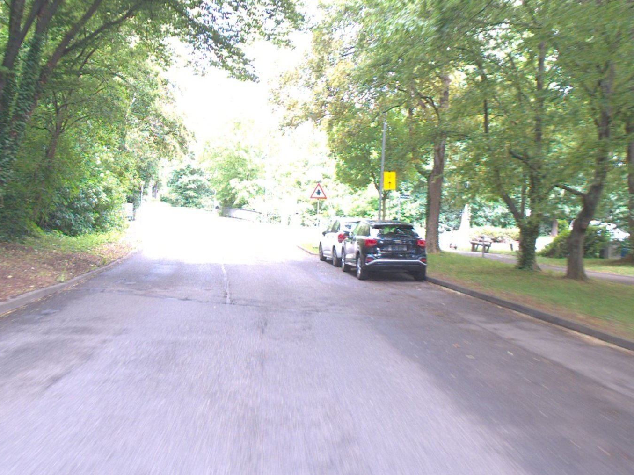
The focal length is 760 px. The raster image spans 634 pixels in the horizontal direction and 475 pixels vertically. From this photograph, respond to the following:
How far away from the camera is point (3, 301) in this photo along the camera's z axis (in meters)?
12.2

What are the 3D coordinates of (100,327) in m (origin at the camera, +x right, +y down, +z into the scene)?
(-3.04, 1.20, 10.65)

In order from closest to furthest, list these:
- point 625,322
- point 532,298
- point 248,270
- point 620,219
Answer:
point 625,322 < point 532,298 < point 248,270 < point 620,219

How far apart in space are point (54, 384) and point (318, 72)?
2763cm

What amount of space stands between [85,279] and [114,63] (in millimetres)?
10837

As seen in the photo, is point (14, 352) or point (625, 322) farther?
point (625, 322)

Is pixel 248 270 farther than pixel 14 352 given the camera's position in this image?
Yes

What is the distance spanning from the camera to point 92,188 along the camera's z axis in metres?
29.9

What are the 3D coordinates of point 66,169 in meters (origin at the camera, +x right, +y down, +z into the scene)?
(-8.96, -2.31, 27.09)

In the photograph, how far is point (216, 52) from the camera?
20388 millimetres

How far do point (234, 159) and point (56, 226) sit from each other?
48562mm

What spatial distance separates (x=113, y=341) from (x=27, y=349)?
107cm

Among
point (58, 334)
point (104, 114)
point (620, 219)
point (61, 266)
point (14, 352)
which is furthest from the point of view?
point (620, 219)

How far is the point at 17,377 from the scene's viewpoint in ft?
24.4

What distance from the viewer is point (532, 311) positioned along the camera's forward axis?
12.9 m

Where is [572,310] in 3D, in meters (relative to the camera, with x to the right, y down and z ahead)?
(4.29, 1.17, 12.70)

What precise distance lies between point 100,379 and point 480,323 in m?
6.29

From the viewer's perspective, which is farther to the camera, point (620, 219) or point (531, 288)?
point (620, 219)

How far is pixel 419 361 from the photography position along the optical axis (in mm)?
8451

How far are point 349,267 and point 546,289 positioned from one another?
6.94 m

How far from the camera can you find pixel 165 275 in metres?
20.1

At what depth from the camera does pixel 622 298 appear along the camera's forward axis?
50.2 ft

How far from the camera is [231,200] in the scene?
79682mm
